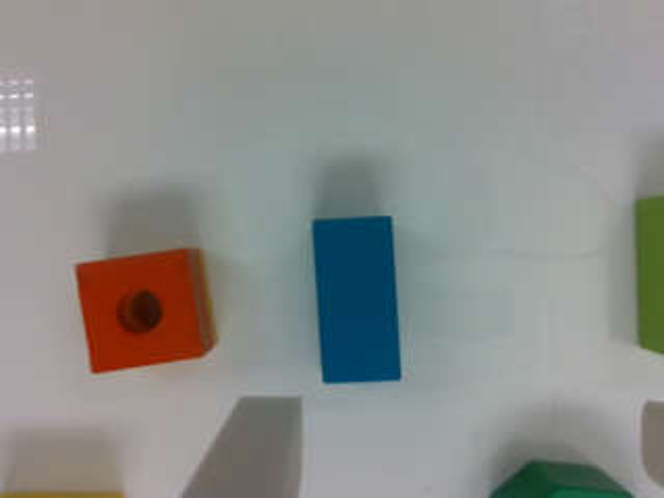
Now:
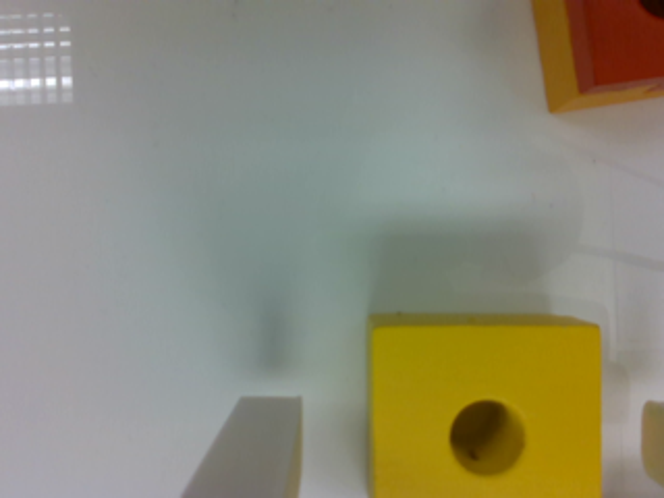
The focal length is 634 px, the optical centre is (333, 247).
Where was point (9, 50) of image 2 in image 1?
out of view
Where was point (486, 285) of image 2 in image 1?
[76, 475]
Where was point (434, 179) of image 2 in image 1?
[42, 405]
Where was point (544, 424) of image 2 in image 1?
out of view
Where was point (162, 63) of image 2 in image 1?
out of view
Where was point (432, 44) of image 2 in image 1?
[40, 317]
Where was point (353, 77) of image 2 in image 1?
out of view
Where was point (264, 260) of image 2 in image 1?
out of view
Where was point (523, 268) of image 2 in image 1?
[101, 464]
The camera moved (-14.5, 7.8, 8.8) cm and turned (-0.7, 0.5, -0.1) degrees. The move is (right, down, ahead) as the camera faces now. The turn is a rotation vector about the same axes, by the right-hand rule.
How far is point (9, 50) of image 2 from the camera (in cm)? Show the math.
Match in image 1: out of view, so can't triangulate
Depth ≈ 16.6 cm
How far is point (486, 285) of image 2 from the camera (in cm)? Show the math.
Match in image 1: (76, 475)
Lens distortion: small
Without the rotation = (76, 475) rotated by (0.7, -0.5, 0.1) degrees = (70, 467)
Shift in x = 70 - 486 = -416 px
Pixels from centre = 70 - 333 = -263 px
Depth = (focal length × move right - pixels from centre × move ahead) / shift = (634 × (-14.5) - (-263) × 8.8) / (-416) = (-9193 - (-2314.4)) / (-416) = -6878.6 / (-416) = 16.5 cm
